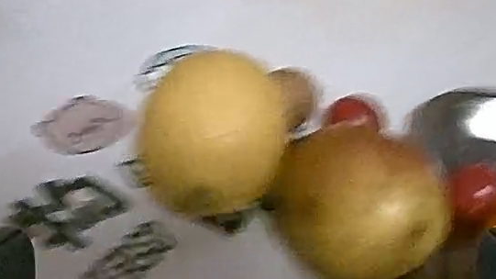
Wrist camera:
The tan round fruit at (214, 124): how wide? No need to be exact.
0.05m.
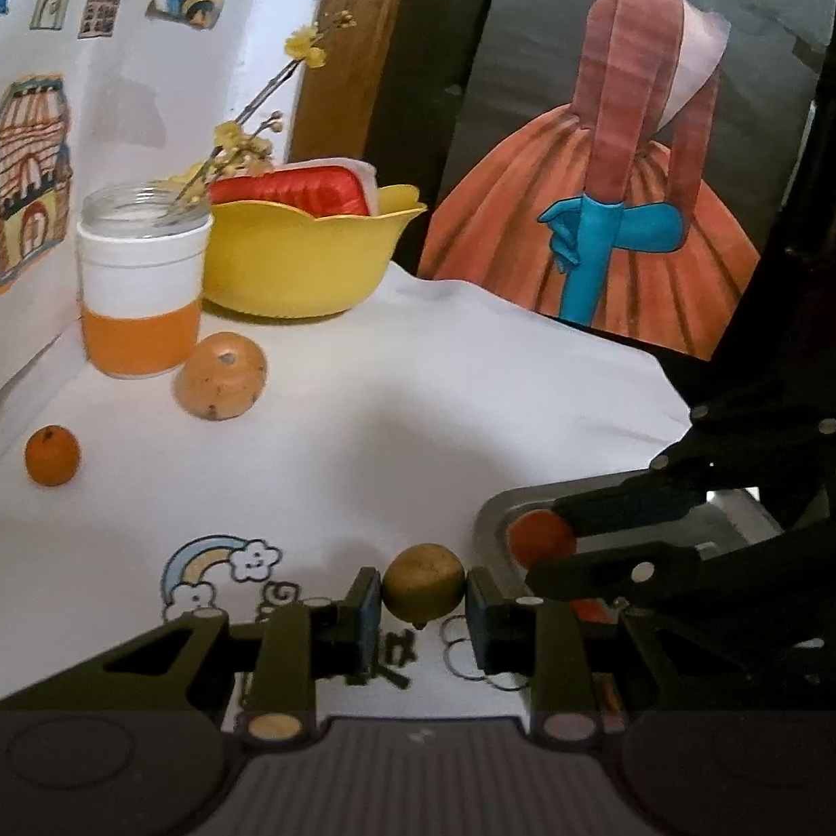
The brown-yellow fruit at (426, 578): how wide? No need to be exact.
0.03m.
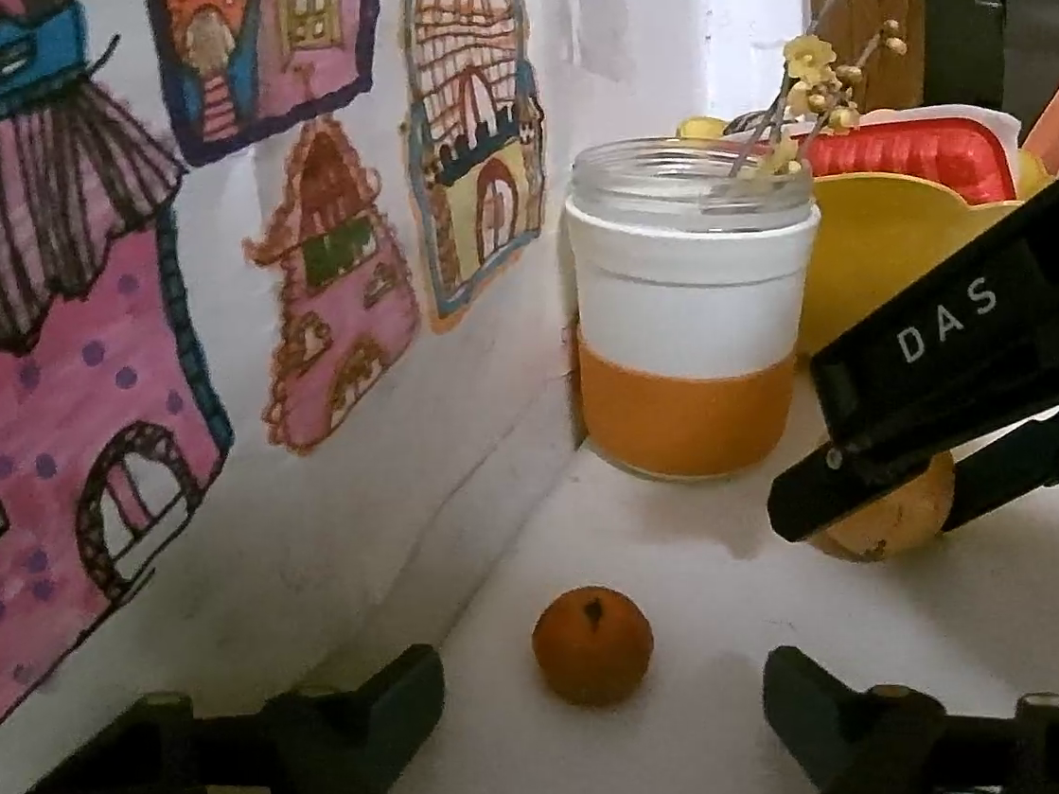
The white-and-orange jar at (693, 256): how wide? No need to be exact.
0.07m.
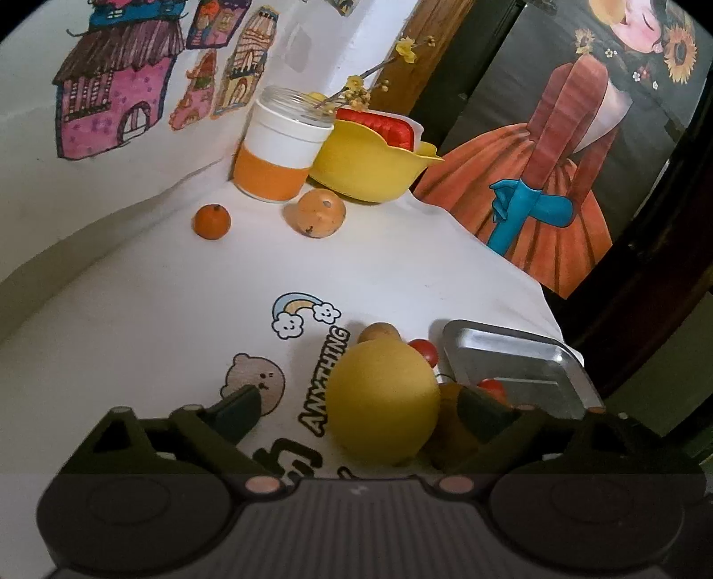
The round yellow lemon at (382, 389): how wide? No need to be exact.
0.05m.
